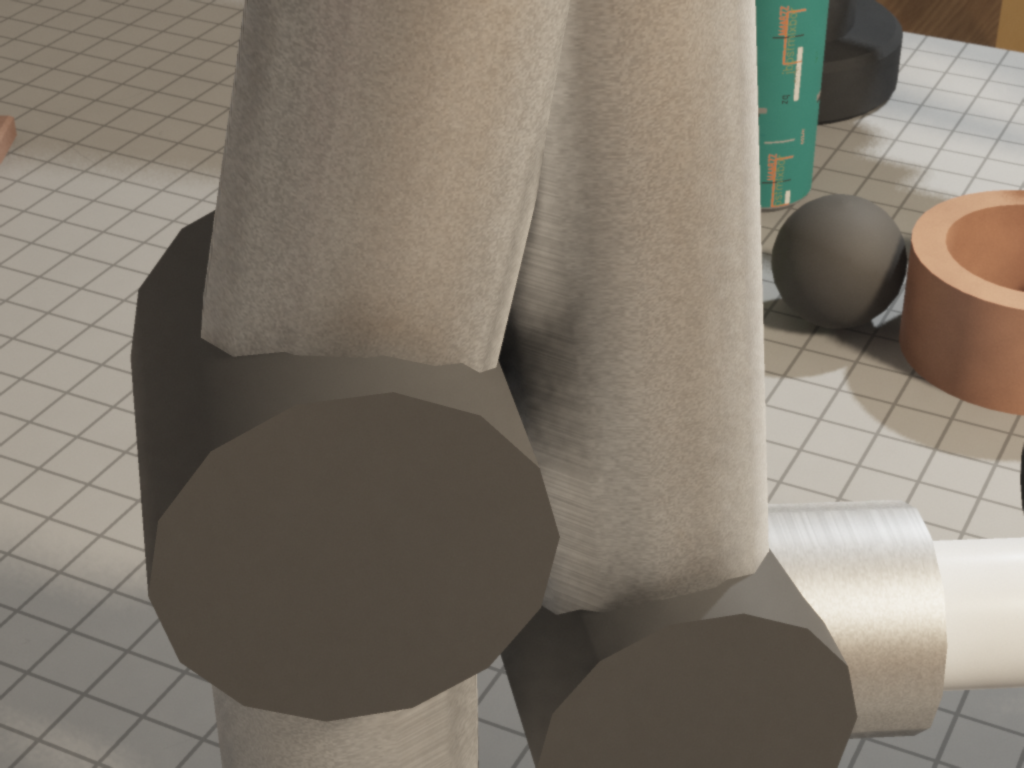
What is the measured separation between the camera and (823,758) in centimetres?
46.5

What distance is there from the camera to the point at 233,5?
1.10 meters

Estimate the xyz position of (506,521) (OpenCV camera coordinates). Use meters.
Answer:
(-0.001, 0.027, 0.366)

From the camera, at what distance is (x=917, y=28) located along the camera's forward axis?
9.383 feet

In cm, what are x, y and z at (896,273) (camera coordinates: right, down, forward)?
(15.9, -4.6, 76.3)

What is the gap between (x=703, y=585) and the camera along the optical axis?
0.44m

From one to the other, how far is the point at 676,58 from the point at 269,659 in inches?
5.66

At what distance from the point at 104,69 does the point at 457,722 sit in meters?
0.68

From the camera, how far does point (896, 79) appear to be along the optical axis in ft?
3.22

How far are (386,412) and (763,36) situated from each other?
524 mm

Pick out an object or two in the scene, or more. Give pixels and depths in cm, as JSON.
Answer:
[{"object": "ball", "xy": [839, 261], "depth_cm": 75.3}]

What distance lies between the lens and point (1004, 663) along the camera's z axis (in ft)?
1.58

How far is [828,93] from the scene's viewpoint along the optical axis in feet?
3.10

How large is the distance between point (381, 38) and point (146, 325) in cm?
11.1

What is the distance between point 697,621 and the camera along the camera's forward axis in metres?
0.43

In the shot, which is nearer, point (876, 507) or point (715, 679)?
point (715, 679)

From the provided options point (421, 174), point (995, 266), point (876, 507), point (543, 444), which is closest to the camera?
point (421, 174)

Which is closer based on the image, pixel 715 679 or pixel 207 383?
pixel 207 383
